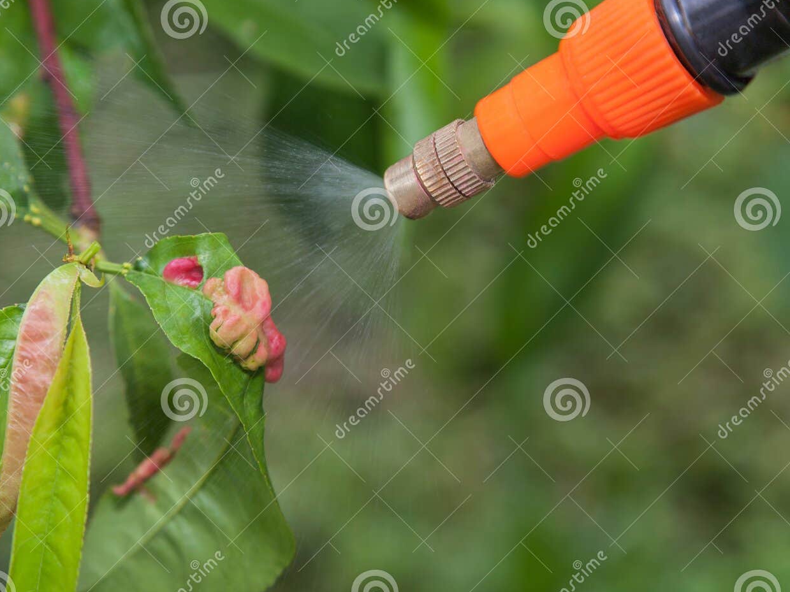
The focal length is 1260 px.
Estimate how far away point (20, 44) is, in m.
0.333
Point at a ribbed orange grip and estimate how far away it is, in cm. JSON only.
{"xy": [593, 86], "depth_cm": 26.0}
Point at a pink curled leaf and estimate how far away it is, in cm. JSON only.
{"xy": [32, 380], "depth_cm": 25.3}
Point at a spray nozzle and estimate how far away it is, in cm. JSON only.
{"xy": [442, 170], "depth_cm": 26.9}
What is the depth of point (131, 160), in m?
0.310
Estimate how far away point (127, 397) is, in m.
0.293
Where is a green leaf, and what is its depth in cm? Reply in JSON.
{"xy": [194, 481], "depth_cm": 31.0}
